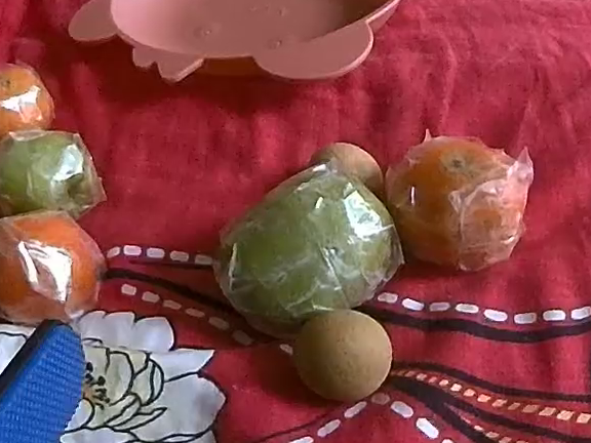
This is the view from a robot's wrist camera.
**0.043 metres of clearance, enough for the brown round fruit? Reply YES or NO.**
YES

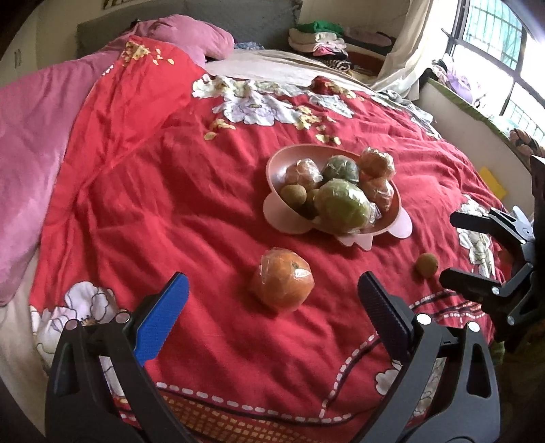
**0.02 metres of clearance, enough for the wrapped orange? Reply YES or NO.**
NO

